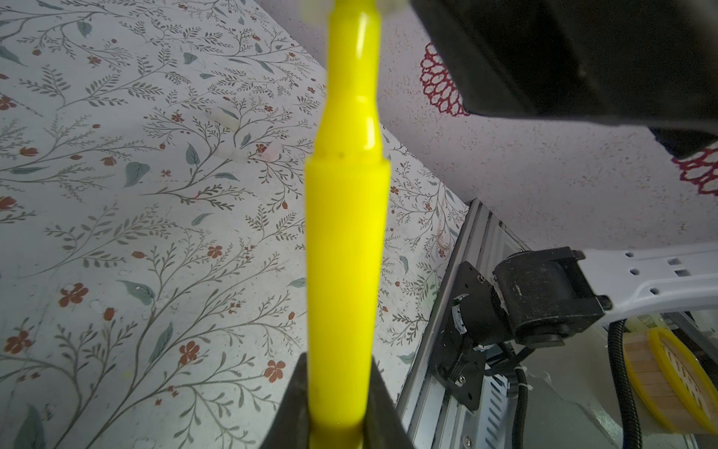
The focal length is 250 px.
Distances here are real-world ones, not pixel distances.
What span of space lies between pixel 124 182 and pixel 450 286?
433 mm

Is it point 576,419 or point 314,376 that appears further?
point 576,419

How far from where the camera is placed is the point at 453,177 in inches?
22.91

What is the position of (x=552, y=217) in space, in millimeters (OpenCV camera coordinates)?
(436, -9, 511)

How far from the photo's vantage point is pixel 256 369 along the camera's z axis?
0.23 meters

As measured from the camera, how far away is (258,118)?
38.9 cm

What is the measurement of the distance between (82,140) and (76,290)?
152mm

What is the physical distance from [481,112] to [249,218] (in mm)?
266

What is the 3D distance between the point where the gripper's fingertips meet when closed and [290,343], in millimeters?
172

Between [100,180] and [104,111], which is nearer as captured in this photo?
[100,180]

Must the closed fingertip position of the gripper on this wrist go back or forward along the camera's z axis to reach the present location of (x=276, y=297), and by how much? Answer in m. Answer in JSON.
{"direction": "forward", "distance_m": 0.171}

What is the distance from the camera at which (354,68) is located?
0.05 meters

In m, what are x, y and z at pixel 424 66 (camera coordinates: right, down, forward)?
(0.176, -0.297, 0.513)

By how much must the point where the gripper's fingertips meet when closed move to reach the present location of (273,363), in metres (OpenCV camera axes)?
(-0.059, 0.072, 0.139)

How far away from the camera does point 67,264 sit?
0.20 m

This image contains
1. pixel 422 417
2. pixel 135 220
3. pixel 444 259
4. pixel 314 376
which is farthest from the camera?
pixel 444 259

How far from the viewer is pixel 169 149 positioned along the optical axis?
29.6 cm

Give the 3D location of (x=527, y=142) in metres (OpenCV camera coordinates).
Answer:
(0.359, -0.140, 0.475)

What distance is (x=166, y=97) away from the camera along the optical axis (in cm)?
33.1

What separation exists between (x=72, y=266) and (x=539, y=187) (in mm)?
689

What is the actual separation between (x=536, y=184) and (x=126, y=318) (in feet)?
2.15

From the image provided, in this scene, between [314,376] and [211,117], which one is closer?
[314,376]

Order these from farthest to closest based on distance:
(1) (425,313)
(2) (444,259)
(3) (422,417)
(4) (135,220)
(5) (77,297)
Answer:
(2) (444,259) → (1) (425,313) → (3) (422,417) → (4) (135,220) → (5) (77,297)

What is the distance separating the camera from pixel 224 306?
239mm

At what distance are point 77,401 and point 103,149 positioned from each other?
8.55 inches

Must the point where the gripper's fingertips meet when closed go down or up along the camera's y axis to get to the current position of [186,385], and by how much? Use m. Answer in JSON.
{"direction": "down", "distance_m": 0.070}

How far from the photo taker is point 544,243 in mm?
542
